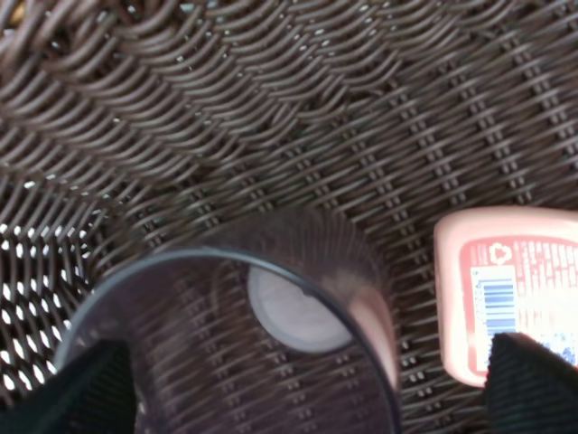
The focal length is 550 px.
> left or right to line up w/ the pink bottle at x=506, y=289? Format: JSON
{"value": "right"}
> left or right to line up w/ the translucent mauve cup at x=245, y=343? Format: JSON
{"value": "left"}
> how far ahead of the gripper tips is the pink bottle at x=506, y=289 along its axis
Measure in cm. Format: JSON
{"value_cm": 3.6}
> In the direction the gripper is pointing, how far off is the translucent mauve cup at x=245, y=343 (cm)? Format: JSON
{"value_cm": 7.1}
